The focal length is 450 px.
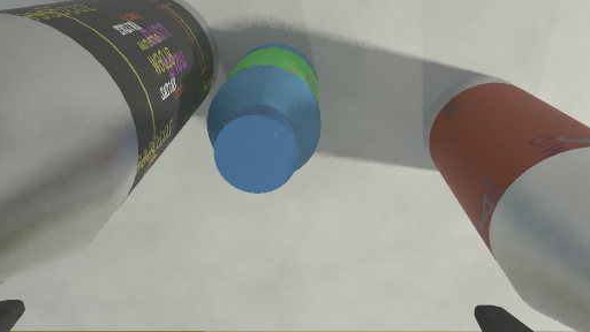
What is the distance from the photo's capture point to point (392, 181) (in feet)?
0.896

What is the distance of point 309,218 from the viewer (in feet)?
0.934

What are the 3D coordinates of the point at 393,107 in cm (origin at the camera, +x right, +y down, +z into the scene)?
(5.5, -3.2, 25.5)

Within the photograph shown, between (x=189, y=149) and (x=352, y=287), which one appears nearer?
(x=189, y=149)

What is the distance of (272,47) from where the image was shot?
0.749 ft

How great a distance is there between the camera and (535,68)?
0.245 meters

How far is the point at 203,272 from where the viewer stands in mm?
304

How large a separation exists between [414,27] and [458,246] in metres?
0.140

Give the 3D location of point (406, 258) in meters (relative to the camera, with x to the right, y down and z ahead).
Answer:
(0.072, 0.061, 0.295)

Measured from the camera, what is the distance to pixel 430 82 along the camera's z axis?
0.249 meters

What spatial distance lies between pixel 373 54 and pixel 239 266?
6.35 inches

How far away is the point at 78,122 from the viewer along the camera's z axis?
0.101 metres

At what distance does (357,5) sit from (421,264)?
167 millimetres

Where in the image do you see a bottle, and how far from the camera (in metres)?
(265, 119), 0.154 metres

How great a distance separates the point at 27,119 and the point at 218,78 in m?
0.164

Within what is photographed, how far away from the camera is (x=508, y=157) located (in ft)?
0.548
